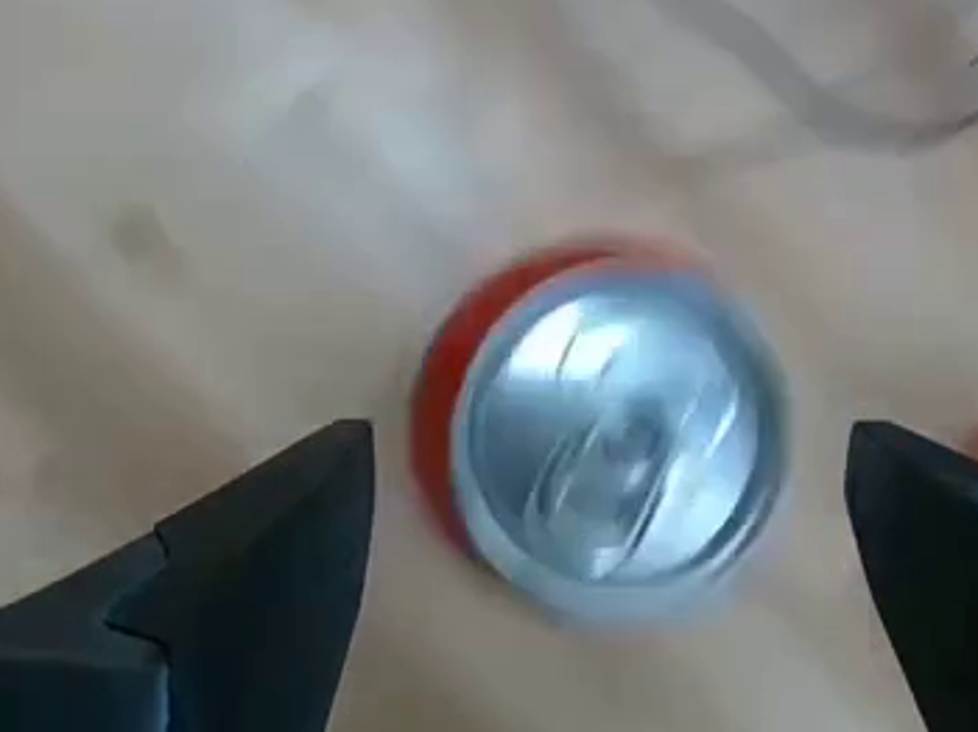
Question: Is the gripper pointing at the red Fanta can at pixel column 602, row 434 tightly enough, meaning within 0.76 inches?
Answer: No

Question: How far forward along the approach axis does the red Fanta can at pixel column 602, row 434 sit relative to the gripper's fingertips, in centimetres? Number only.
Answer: 9.1

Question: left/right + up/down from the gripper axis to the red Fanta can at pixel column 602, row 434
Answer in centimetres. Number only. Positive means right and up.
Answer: 0.8, -4.6

